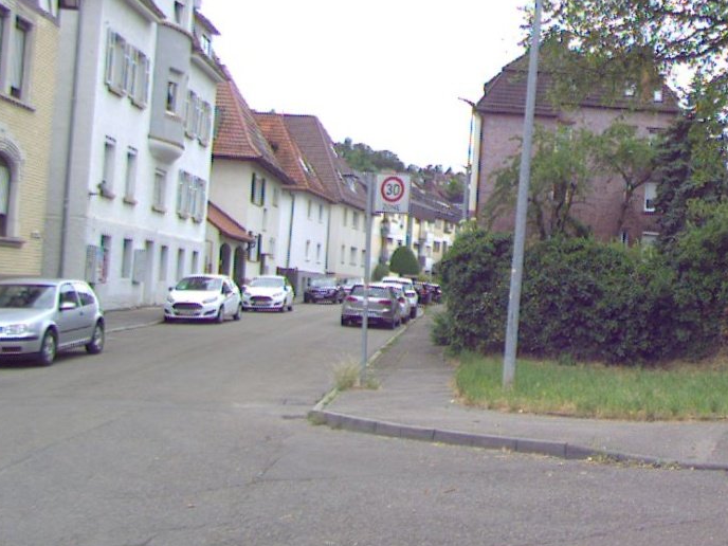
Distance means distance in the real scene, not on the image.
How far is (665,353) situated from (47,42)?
18.2m

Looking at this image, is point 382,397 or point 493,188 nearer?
point 382,397

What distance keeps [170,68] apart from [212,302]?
973 cm

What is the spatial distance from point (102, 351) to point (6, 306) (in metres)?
2.08

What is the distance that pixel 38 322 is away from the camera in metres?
18.8

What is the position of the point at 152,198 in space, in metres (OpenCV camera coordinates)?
(-7.36, -2.56, 39.11)

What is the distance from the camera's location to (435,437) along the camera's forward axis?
32.6 ft

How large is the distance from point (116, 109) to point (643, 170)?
3735cm

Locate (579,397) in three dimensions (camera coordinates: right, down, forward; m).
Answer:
(2.38, 1.32, 11.25)

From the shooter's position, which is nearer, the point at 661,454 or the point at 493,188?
the point at 661,454

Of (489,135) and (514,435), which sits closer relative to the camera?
(514,435)

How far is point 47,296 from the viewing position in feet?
63.9

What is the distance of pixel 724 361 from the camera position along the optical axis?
1482 centimetres

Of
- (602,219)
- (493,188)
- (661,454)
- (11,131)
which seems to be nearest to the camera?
(661,454)

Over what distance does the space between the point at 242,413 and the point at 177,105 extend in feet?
89.2

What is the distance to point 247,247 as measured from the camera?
5599 cm

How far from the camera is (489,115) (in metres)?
63.2

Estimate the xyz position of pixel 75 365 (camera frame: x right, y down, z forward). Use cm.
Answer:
(-453, 143, 1780)

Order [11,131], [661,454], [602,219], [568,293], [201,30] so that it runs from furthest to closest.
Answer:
[602,219]
[201,30]
[11,131]
[568,293]
[661,454]

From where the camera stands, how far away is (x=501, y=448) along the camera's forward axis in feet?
29.9

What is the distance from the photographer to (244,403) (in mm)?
13602

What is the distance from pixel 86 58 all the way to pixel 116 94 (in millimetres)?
2499

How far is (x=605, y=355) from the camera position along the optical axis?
60.8 feet
